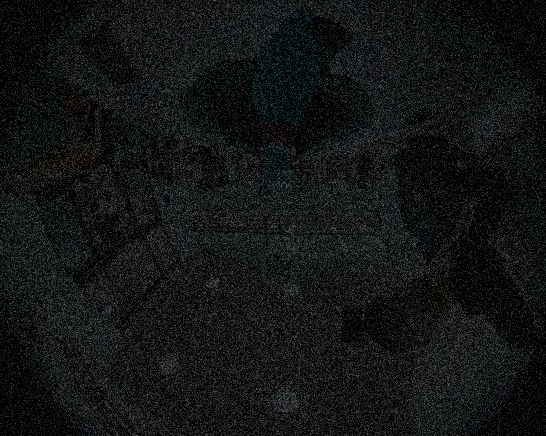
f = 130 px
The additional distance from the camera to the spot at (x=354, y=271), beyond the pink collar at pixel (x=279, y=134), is 14.0 feet.
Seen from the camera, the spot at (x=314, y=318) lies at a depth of 11.6 feet.
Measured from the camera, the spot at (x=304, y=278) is 15.2 feet away.
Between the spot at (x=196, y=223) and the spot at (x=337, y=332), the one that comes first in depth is the spot at (x=337, y=332).
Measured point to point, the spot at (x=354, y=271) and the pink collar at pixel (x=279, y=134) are 18.5 feet apart.
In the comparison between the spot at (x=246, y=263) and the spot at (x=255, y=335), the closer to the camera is the spot at (x=255, y=335).
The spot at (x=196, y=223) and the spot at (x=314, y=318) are 17.7 feet apart.
